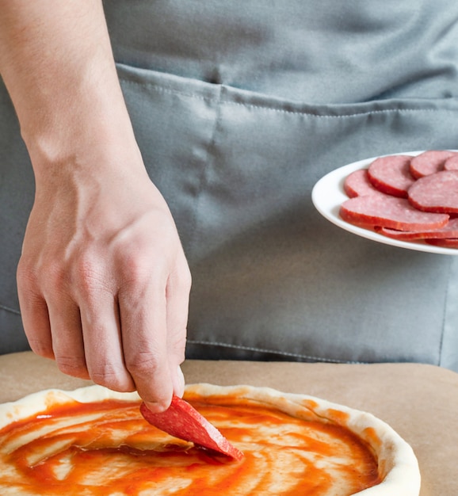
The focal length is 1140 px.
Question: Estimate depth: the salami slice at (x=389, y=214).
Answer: The salami slice at (x=389, y=214) sits about 77.7 cm away.

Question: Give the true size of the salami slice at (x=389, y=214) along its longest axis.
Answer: It comes to about 7.3 cm.

